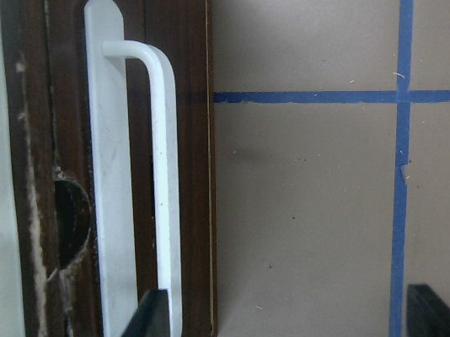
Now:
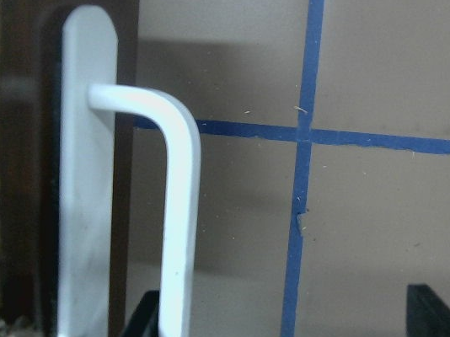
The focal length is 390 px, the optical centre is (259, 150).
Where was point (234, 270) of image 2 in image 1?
[347, 217]
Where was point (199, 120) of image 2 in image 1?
[311, 92]
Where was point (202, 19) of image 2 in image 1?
[310, 8]
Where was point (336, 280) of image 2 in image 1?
[440, 221]
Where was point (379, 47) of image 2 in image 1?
out of view
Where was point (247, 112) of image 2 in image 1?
[352, 81]
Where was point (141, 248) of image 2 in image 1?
[267, 203]
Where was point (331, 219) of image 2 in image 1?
[432, 168]
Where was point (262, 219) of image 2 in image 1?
[370, 172]
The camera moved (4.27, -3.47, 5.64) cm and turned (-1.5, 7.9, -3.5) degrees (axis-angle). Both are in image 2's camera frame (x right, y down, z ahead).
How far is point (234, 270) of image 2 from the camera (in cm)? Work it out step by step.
In image 1: (347, 217)
Lens distortion: small
With the camera's turn undone = (347, 217) rotated by (1.5, -7.9, 3.5) degrees = (288, 209)
Shift in y = 209 − 270 = -61 px
Pixels from centre = 209 − 150 = 59 px
Depth = (focal length × move down − pixels from centre × move ahead) ÷ shift = (390 × (-3.47) − 59 × 5.64) ÷ (-61) = (-1353.3 − 332.76) ÷ (-61) = -1686.06 ÷ (-61) = 27.6 cm
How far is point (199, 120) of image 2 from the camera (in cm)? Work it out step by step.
In image 1: (311, 92)
Lens distortion: small
With the camera's turn undone = (311, 92) rotated by (1.5, -7.9, 3.5) degrees = (261, 84)
Shift in x = 261 − 199 = 62 px
Pixels from centre = 261 − 259 = 2 px
Depth = (focal length × move right − pixels from centre × move ahead) ÷ shift = (390 × 4.27 − 2 × 5.64) ÷ 62 = (1665.3 − 11.28) ÷ 62 = 1654.02 ÷ 62 = 26.7 cm
